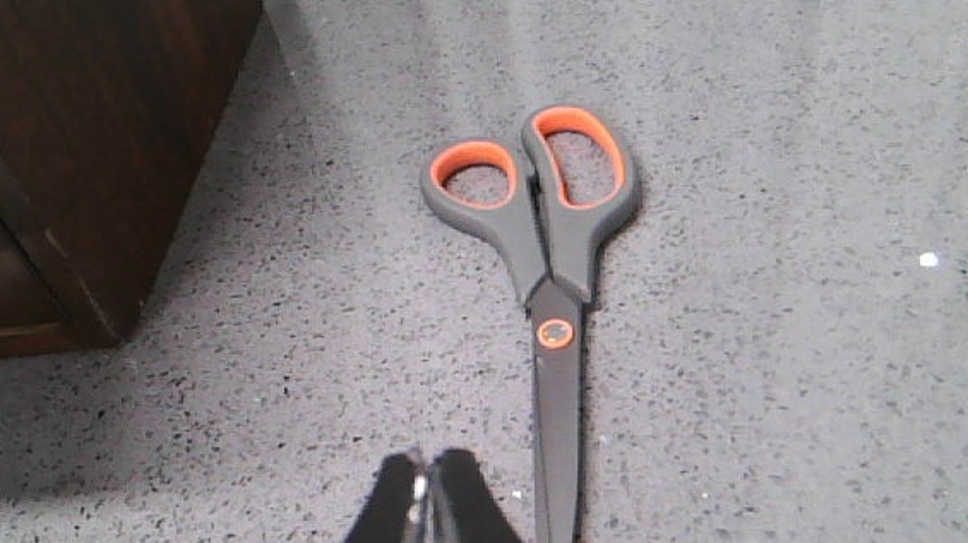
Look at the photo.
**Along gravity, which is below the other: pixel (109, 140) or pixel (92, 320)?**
Pixel (92, 320) is lower.

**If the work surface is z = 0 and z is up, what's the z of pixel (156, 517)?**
It's 0 mm up.

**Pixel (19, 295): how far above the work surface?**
Its height is 33 mm.

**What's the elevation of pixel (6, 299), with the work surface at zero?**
Its height is 32 mm.

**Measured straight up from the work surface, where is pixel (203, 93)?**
Its height is 20 mm.

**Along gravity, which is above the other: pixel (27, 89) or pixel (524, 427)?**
It's pixel (27, 89).

